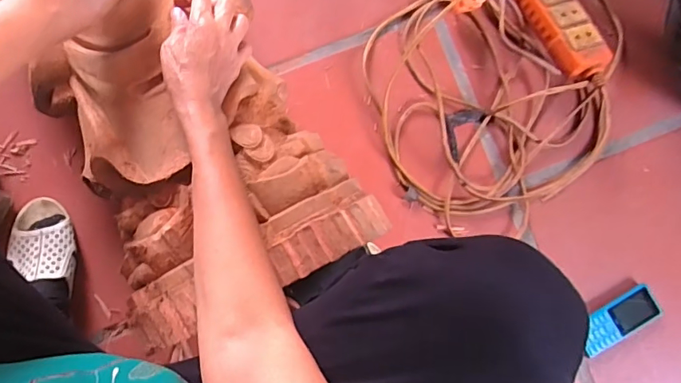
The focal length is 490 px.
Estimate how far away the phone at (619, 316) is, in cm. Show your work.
Edge pixels: (585, 351), (658, 304)
Physical span across the line of sight ~ 12.4 cm
Apparent span = sqrt((658 - 585)**2 + (351 - 304)**2) = 87 px
Depth = focal length * physical span / apparent span = 490 * 12.4 / 87 = 69.8 cm
